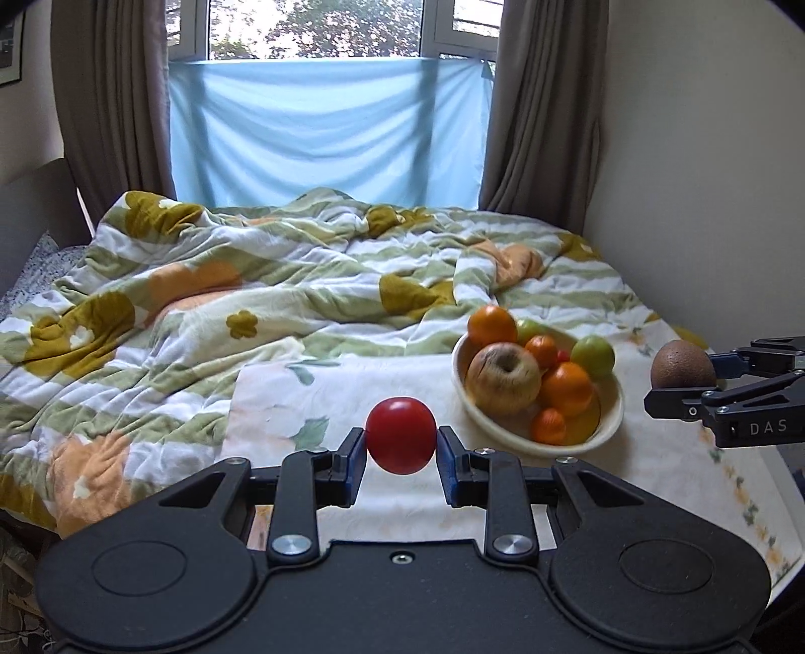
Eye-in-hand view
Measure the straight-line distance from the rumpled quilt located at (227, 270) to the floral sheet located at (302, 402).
22.6 inches

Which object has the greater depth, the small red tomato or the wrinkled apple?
The wrinkled apple

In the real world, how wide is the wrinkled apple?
2.9 inches

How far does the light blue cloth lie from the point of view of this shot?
49.8 inches

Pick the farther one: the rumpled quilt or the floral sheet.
The rumpled quilt

